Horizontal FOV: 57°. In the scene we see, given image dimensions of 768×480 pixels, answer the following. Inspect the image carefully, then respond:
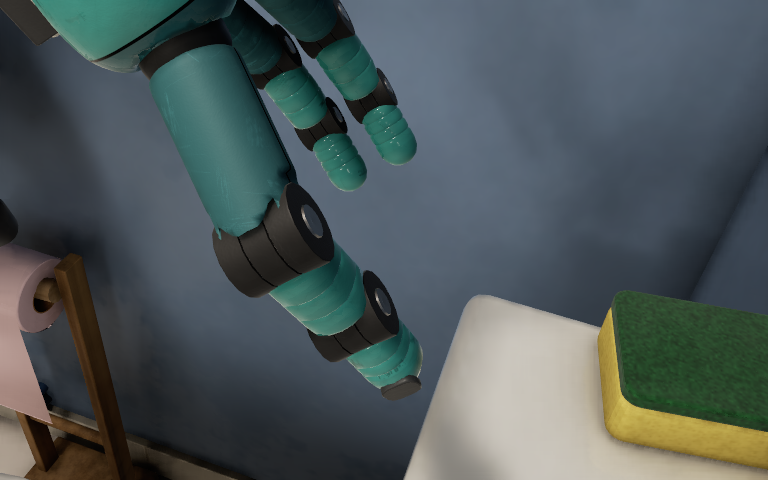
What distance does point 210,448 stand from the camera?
1052 mm

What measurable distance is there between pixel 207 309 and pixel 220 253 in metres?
0.729

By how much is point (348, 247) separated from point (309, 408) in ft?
0.945

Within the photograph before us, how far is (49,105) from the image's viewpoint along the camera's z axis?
2.424 ft

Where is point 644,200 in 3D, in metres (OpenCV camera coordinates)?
(0.215, -0.033, 0.584)

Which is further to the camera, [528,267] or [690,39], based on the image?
[528,267]

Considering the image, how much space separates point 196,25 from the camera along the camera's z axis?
153 millimetres

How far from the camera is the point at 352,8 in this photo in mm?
566

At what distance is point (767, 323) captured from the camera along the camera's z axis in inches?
12.71

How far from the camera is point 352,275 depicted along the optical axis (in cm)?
16.9

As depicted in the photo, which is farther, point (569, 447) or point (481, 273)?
point (481, 273)

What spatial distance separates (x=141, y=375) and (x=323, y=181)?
1.601ft

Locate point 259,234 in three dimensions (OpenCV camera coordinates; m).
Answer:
(-0.027, -0.001, 0.152)

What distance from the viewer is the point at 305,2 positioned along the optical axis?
0.227m

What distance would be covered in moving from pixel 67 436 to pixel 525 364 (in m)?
1.040

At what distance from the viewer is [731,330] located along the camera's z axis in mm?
317

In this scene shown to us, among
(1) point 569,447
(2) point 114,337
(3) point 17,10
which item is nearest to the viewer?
(3) point 17,10

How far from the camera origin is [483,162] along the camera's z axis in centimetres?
61.2

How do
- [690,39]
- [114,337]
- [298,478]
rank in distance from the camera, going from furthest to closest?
[298,478] → [114,337] → [690,39]

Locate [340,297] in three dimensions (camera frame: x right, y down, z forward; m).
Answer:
(-0.010, 0.013, 0.166)

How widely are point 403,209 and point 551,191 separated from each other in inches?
5.54

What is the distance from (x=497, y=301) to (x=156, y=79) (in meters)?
0.245

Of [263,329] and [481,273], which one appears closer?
[481,273]
